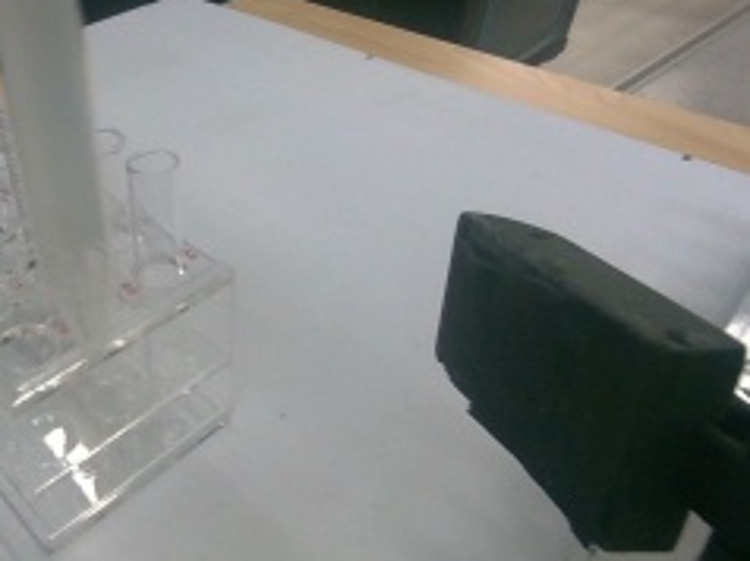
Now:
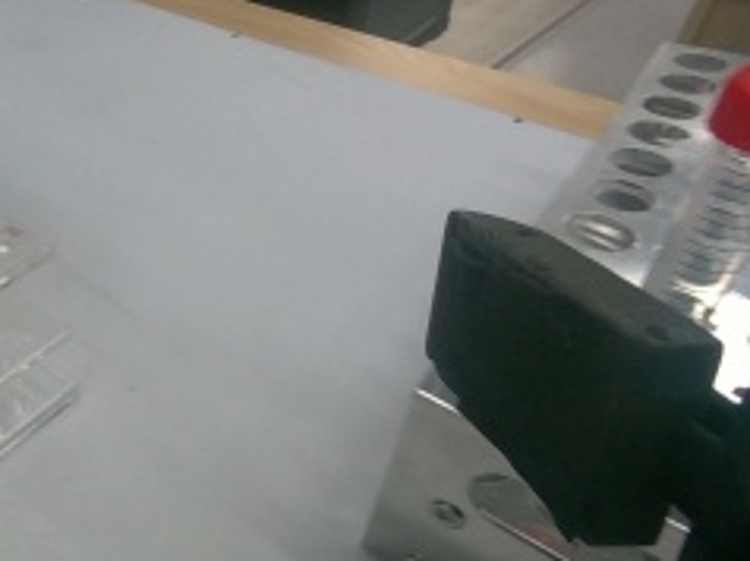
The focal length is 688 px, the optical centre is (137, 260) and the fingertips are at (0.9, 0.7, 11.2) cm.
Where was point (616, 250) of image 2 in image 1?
out of view
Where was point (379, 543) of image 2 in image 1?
out of view
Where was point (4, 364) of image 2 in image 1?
[168, 385]
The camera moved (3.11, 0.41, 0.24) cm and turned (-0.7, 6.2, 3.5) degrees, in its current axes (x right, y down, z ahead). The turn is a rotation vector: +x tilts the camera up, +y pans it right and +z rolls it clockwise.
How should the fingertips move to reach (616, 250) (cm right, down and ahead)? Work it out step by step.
Same point in image 1: out of view, so can't triangulate
Depth ≈ 19.0 cm
Right of the camera = (x − centre x) × depth / focal length = (616 − 137) × 19.0 / 688 = 13.2 cm
Down from the camera = (y − centre y) × depth / focal length = (250 − 260) × 19.0 / 688 = -0.3 cm
From the fingertips = (right, down, depth) − fingertips = (13.2, -0.3, 19.0) − (0.9, 0.7, 11.2) = (12.3, -1.0, 7.8) cm
Between the fingers? no
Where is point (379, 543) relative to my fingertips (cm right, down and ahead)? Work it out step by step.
Same point in image 1: out of view, so can't triangulate
Depth ≈ 19.7 cm
Right of the camera = (x − centre x) × depth / focal length = (379 − 137) × 19.7 / 688 = 6.9 cm
Down from the camera = (y − centre y) × depth / focal length = (543 − 260) × 19.7 / 688 = 8.1 cm
From the fingertips = (right, down, depth) − fingertips = (6.9, 8.1, 19.7) − (0.9, 0.7, 11.2) = (6.0, 7.4, 8.5) cm
Between the fingers? no
